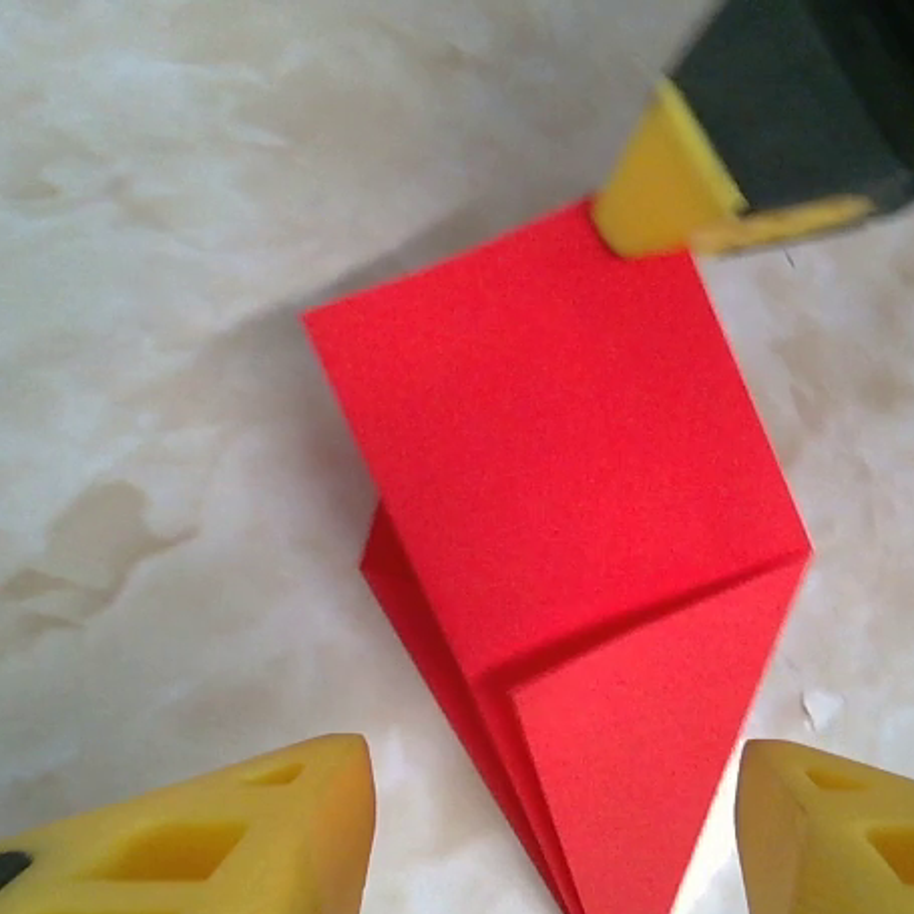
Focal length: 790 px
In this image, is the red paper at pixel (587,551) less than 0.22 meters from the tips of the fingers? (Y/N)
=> Y
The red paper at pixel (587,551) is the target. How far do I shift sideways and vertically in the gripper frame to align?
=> right by 0.008 meters and down by 0.028 meters
